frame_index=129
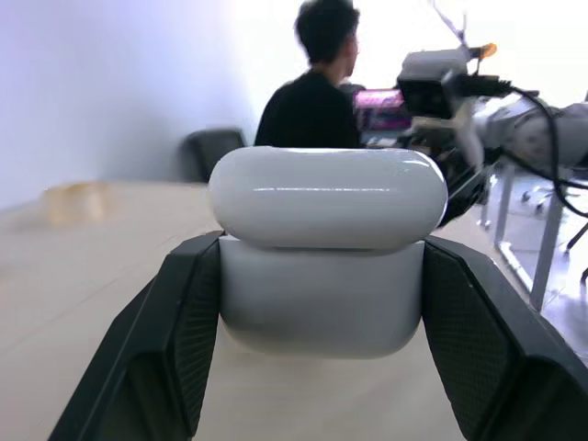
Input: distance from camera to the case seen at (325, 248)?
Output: 3.3 inches.
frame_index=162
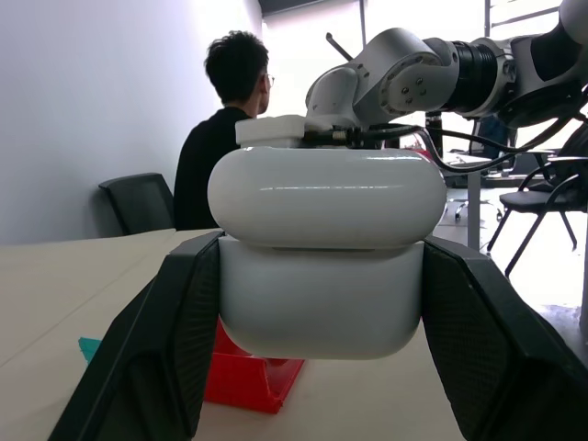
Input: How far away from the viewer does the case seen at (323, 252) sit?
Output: 3.4 inches.
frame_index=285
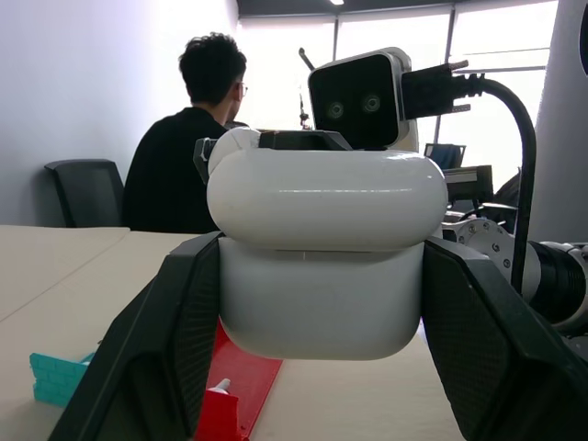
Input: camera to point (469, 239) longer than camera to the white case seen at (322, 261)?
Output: Yes.
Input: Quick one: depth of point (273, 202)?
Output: 3.0 inches.
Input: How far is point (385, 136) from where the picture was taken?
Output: 6.9 inches.
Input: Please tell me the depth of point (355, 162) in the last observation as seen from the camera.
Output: 3.2 inches.
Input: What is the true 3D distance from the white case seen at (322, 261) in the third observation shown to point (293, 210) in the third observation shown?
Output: 0.6 inches.
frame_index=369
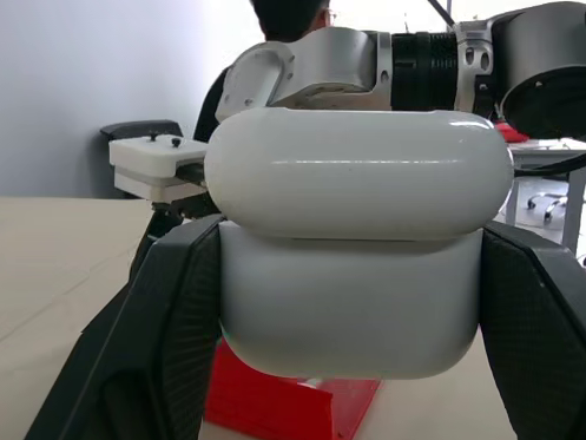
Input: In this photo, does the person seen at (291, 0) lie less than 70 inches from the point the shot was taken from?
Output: Yes.
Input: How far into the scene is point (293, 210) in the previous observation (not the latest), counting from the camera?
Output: 3.0 inches.
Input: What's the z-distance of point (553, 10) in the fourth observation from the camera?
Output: 10.0 inches.
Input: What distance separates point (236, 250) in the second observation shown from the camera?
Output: 3.5 inches.
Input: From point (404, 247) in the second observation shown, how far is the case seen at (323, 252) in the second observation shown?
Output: 0.7 inches.
